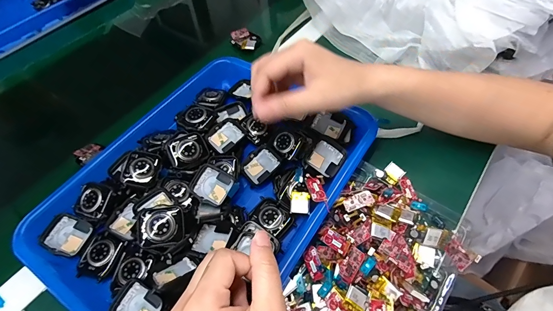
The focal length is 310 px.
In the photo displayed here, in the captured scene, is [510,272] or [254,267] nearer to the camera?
[254,267]

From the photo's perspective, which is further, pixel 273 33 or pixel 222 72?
pixel 273 33

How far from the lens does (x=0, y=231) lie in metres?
1.39

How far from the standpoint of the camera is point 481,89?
302 mm

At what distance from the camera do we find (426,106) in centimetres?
31.0

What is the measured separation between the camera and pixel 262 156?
1.144ft

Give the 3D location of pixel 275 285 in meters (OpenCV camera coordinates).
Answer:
(-0.001, 0.087, 0.205)

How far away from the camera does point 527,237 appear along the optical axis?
0.68 meters

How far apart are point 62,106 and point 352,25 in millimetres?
1005

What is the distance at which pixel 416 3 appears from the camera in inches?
15.69

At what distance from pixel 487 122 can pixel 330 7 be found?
26.4 cm

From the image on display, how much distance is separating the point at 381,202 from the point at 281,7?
89.3cm

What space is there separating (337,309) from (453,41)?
0.32 metres

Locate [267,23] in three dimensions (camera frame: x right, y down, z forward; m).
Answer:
(-0.031, -0.453, 1.056)

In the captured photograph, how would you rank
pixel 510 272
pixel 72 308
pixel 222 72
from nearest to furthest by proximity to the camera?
pixel 72 308, pixel 222 72, pixel 510 272

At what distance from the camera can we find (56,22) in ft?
1.95

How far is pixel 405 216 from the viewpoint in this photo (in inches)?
11.93

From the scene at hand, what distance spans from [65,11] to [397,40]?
24.16 inches

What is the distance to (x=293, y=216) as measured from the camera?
0.31m

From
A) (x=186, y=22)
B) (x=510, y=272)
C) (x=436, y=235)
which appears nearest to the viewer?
(x=436, y=235)

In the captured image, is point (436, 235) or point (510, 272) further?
point (510, 272)

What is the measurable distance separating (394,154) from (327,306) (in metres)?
0.19

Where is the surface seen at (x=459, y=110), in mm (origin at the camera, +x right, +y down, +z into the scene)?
(182, -45, 307)
